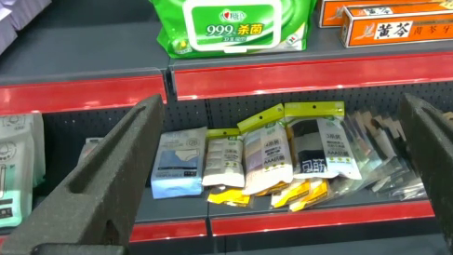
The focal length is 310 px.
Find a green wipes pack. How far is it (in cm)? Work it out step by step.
Position in the image: (229, 8)
Endpoints: (157, 14), (313, 3)
Size in pixels = sqrt((313 - 157)**2 + (14 - 3)**2) = 156 px
Physical size ~ 18.3 cm
Distance = focal length * physical size / size in pixels = 310 * 18.3 / 156 = 36.4 cm
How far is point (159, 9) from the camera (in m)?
0.357
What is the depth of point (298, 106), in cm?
82.2
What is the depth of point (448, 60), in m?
0.417
